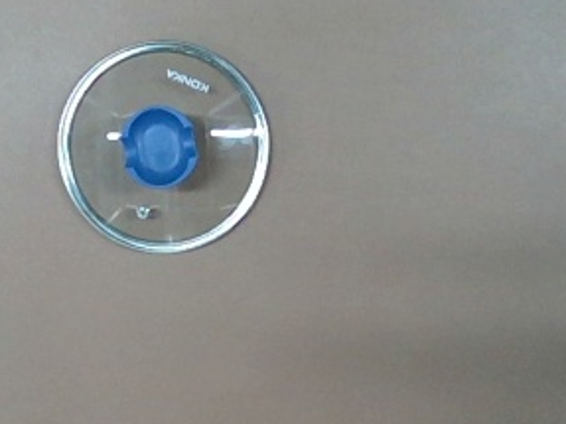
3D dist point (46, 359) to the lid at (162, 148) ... 21.9 cm
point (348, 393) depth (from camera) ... 66.1 cm
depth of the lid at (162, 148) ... 57.3 cm
